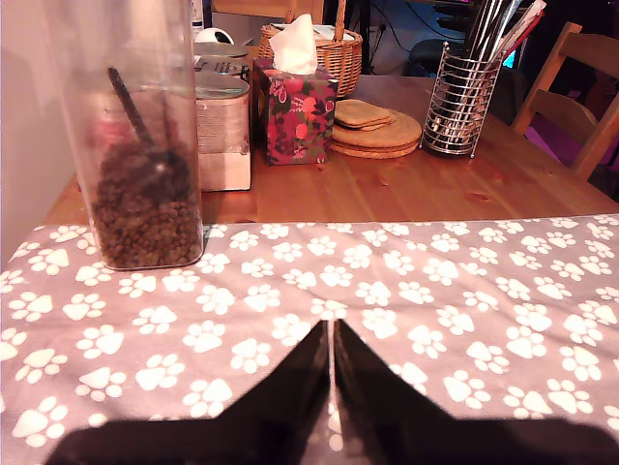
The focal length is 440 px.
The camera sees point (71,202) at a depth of 0.508 m.
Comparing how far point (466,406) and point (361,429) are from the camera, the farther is point (466,406).
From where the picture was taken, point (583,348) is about 0.368 m away.
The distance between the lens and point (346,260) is 0.452 m.
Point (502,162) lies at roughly 0.706 m from the camera.
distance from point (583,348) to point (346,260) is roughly 0.221 m
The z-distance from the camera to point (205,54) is 0.687 m.
